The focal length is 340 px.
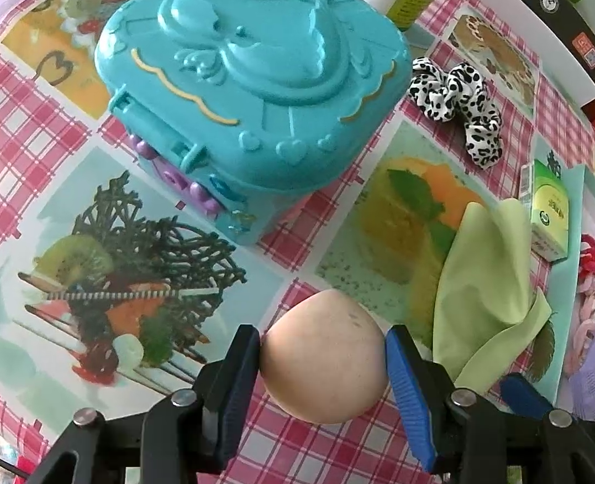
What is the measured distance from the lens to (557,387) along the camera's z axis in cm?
14.3

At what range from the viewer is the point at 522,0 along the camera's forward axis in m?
0.297

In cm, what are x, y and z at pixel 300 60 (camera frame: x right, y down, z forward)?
(0.0, -4.4, 7.3)

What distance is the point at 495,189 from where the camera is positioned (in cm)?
20.9

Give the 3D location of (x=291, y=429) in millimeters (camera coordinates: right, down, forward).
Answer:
(-3, 81, 131)

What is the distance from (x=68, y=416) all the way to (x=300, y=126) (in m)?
0.138

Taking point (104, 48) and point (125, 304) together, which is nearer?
point (104, 48)

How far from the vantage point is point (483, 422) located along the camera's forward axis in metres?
0.062

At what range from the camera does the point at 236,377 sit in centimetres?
8.8

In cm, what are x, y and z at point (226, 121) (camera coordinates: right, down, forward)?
(-1.5, -2.6, 6.8)

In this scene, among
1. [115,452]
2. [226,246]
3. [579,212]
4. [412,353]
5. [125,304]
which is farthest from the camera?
[579,212]

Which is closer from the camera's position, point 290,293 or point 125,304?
point 125,304

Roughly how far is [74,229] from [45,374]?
0.210ft

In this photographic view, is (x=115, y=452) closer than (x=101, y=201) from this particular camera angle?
Yes

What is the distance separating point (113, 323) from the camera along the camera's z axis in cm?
12.2

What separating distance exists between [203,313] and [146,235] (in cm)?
4.2

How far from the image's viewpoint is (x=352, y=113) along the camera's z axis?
0.255 feet

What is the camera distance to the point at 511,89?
0.258 m

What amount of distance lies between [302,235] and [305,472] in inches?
4.31

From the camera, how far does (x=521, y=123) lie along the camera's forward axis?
247 millimetres

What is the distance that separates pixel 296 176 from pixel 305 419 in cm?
8.7

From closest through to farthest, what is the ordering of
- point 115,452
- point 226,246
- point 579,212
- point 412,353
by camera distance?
point 115,452 → point 412,353 → point 226,246 → point 579,212

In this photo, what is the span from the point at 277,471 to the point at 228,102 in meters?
0.139
